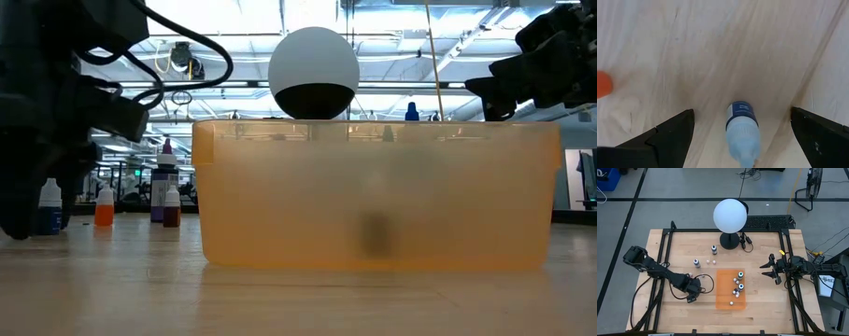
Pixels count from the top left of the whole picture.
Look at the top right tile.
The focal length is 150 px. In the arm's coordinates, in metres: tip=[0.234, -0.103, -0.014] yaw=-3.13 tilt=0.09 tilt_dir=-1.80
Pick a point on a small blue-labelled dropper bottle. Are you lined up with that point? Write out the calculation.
Small blue-labelled dropper bottle: at (741, 131)
Where the gripper would land: (741, 111)
Error right in the image ≈ -0.003 m
Error up in the image ≈ 0.003 m
Image right, in the arm's axes = (cos(yaw), sin(yaw)) = (cos(-3.13), sin(-3.13)) = (-1.000, -0.012)
Image up, in the arm's axes = (-sin(yaw), cos(yaw)) = (0.012, -1.000)
Move = error right × image right + error up × image up = -0.003 × (-1.000, -0.012) + 0.003 × (0.012, -1.000) = (0.003, -0.003) m
New position = tip + move = (0.234, -0.103) + (0.003, -0.003) = (0.237, -0.106) m
Distance to move = √(0.003² + (-0.003)²) = 0.004 m
Lined up (within 0.02 m)? 0.004 < 0.02, so yes
